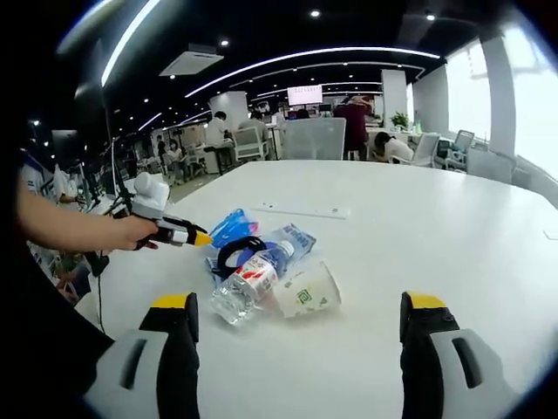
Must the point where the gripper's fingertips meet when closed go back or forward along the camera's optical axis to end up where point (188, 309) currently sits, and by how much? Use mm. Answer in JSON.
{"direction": "back", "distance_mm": 50}

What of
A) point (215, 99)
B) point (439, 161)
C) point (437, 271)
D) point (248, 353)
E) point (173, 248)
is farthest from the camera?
point (215, 99)

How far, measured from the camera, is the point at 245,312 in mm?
268

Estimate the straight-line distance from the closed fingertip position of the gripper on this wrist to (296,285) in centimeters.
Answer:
12.3

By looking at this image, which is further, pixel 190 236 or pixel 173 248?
pixel 173 248

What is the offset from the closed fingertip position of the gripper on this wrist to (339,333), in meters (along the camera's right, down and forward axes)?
(0.057, 0.124, 0.101)

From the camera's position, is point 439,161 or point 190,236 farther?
point 439,161

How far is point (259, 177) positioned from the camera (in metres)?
0.92

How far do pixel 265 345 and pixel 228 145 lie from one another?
4.20 m

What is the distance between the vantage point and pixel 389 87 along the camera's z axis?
13.044ft

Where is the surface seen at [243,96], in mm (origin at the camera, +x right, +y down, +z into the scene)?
(-1773, -4117, 5377)

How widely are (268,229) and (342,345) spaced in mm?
350

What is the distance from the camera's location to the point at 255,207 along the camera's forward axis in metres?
0.62

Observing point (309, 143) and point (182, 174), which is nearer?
point (309, 143)

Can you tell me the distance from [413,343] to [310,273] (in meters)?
0.20

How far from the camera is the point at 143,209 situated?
0.24 metres

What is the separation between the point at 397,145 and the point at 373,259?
2.58 metres

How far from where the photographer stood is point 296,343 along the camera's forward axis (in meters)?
0.22

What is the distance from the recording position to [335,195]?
25.21 inches

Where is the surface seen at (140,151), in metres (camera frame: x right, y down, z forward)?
(-5.379, -2.175, 4.519)

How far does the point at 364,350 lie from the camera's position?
19.5 centimetres

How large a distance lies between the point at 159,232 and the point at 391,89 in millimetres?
6089

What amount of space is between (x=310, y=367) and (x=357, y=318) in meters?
0.11

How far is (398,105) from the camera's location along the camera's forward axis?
410.7 centimetres

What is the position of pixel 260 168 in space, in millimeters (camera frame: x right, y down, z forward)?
(-208, -279, 1099)

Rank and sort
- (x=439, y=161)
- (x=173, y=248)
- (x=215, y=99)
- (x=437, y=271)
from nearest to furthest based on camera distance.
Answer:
(x=437, y=271) < (x=173, y=248) < (x=439, y=161) < (x=215, y=99)

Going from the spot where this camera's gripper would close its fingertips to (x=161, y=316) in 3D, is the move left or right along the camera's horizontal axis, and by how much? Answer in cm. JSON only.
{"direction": "left", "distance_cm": 7.9}
